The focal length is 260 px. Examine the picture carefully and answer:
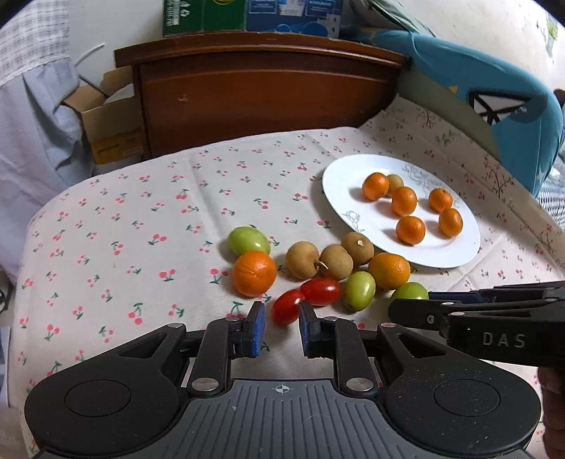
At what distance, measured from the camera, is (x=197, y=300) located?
7.34 inches

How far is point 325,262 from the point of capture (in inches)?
7.90

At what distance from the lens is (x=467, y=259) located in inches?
8.82

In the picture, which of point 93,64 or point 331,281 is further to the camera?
point 93,64

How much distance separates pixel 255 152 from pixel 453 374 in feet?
1.119

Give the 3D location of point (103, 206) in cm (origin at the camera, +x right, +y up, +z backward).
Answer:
(-20.6, 4.3, -25.1)

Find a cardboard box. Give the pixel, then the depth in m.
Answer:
(106, 117), 0.389 m

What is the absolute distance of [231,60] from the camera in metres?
0.309

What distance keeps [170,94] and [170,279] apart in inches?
11.24

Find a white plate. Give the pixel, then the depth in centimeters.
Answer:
[456, 251], 23.6 centimeters

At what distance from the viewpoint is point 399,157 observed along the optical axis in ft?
1.305

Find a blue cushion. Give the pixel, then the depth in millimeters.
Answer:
(487, 106), 257 millimeters

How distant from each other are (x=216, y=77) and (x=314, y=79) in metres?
0.159

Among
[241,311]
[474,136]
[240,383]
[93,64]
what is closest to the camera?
[240,383]

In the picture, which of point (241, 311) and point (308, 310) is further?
point (241, 311)

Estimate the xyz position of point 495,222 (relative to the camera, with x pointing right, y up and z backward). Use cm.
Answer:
(30.9, 3.0, -29.1)

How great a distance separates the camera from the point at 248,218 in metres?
0.256

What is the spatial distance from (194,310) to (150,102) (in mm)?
319

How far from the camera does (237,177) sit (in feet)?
0.986

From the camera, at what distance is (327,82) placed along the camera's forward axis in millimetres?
380

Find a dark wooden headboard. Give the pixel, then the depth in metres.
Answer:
(261, 95), 0.368 metres
